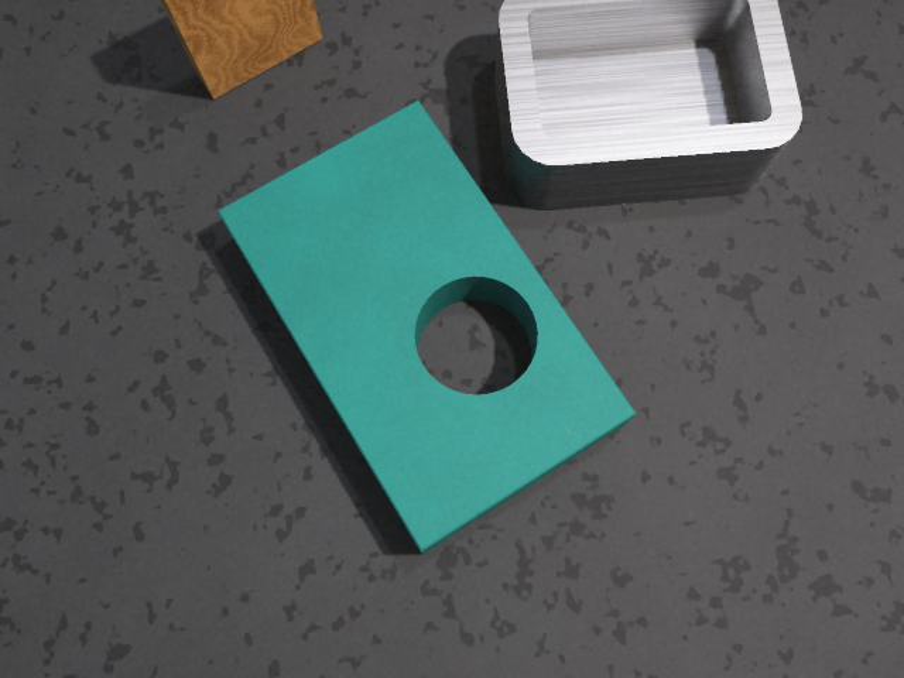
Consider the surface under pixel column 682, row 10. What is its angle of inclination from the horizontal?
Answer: 90 degrees
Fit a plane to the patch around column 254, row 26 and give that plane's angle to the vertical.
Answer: 0 degrees
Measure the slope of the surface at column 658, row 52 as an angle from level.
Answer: 0 degrees
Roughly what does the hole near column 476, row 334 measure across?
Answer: 3 cm
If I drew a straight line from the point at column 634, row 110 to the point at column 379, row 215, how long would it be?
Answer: 9 cm
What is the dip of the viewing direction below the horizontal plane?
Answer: 74 degrees
